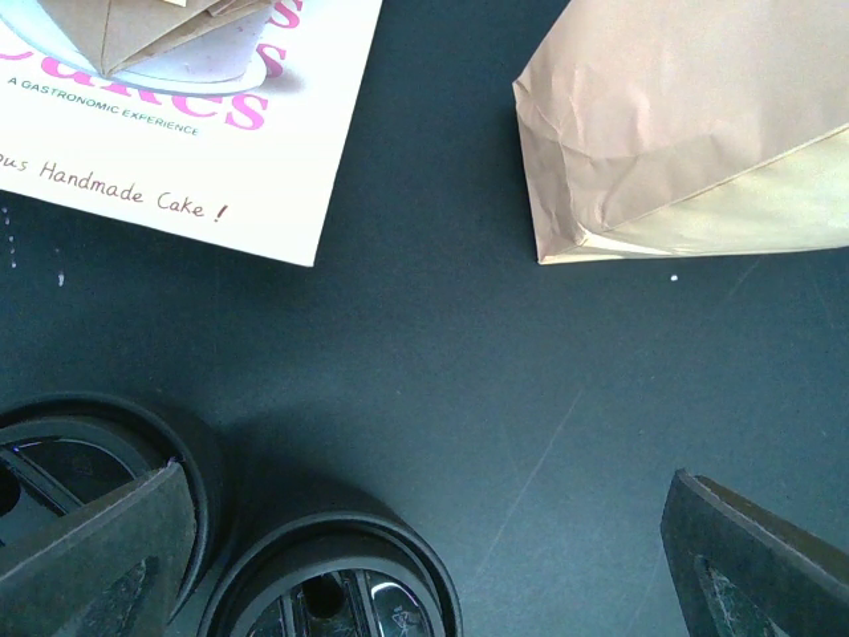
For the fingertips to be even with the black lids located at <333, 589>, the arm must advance 1.7 in.
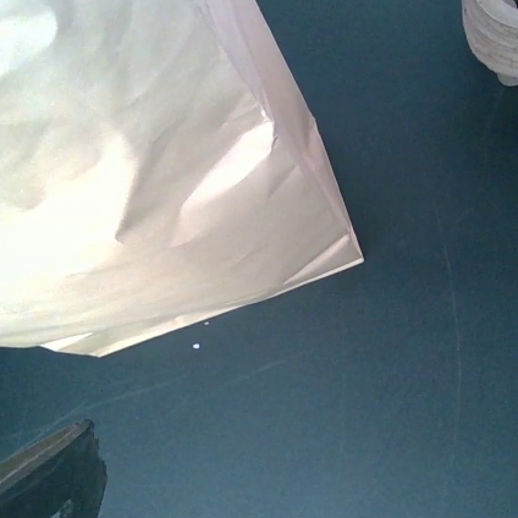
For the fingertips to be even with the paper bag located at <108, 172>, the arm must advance 1.8 in.
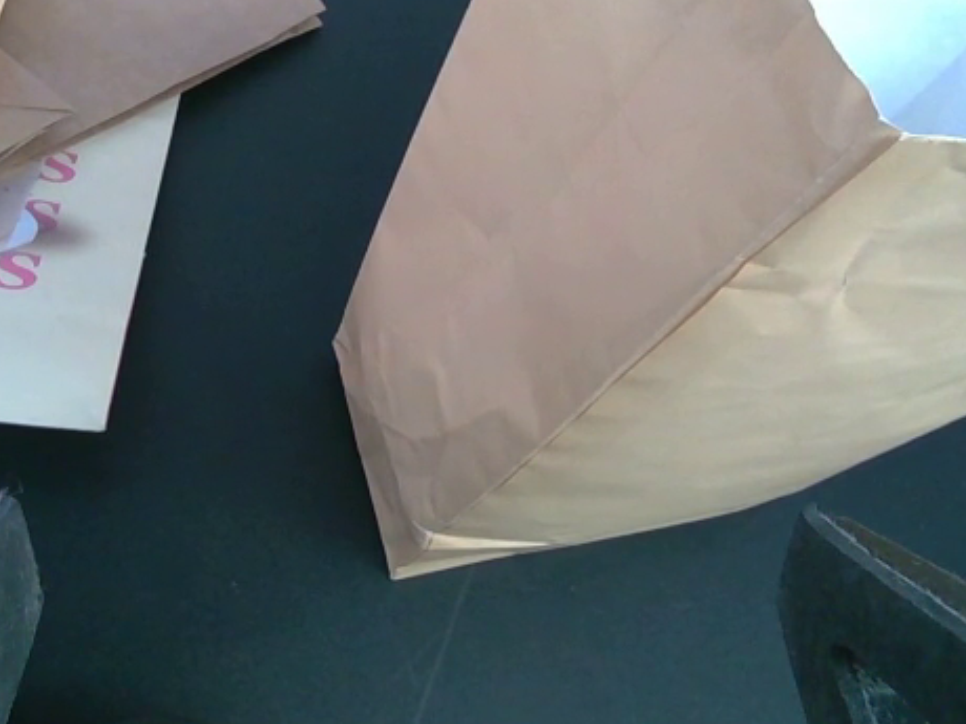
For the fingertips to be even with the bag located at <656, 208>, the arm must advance 3.4 in.
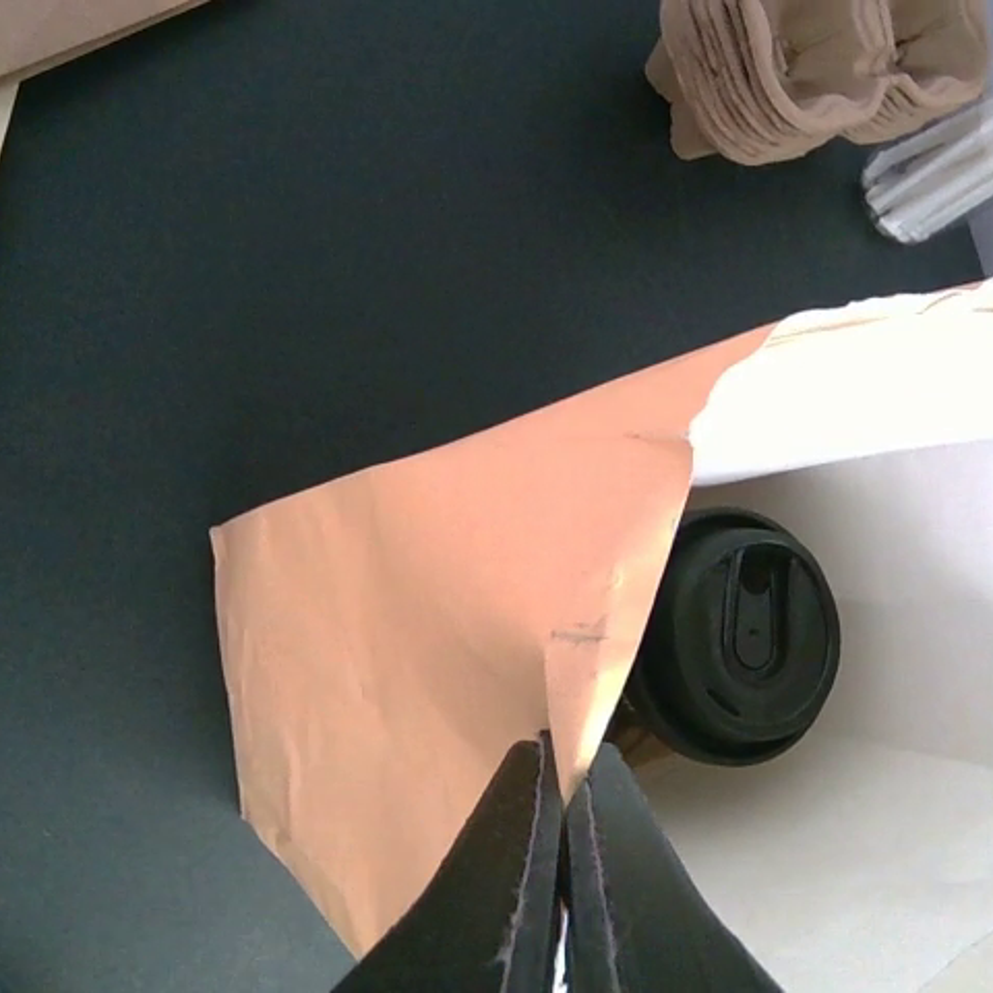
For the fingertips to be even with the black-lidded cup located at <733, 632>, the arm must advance 5.9 in.
